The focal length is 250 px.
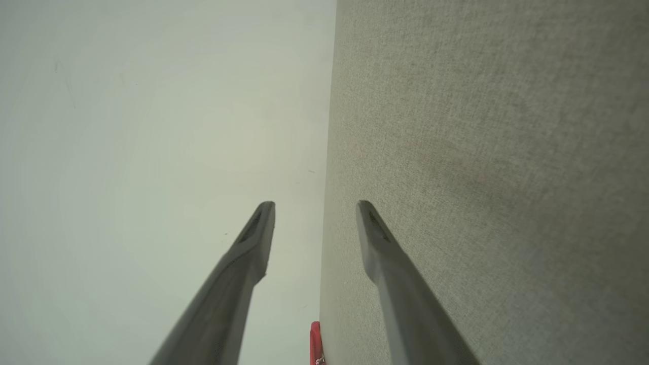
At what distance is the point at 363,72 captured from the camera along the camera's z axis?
22.8cm

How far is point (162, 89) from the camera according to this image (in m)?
0.512

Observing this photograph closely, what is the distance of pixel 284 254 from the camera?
0.771 meters

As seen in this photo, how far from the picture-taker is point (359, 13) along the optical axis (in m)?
0.235

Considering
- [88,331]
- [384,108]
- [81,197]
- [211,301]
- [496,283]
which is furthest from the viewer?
[88,331]

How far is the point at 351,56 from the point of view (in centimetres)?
26.3

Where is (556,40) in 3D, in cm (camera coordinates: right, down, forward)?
(7.8, -4.7, 7.9)

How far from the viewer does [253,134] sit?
582 millimetres

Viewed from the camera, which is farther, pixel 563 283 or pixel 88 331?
pixel 88 331

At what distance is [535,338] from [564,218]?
0.166 ft

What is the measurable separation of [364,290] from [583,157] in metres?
0.210

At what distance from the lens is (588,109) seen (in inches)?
2.97

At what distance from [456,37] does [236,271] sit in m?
0.139

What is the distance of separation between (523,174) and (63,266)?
104.8 centimetres

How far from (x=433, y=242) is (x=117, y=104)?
2.137 feet

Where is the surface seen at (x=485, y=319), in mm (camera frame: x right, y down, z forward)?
(78, 66, 116)

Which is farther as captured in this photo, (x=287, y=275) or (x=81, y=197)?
(x=287, y=275)

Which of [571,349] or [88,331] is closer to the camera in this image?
[571,349]

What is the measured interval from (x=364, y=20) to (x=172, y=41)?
0.435 metres

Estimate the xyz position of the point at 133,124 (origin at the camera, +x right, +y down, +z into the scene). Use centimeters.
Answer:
(-41.8, -12.4, 53.6)

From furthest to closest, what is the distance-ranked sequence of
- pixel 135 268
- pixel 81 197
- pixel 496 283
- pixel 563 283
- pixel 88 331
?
1. pixel 88 331
2. pixel 135 268
3. pixel 81 197
4. pixel 496 283
5. pixel 563 283

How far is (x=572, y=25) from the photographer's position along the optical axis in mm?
73

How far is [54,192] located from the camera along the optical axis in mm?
582
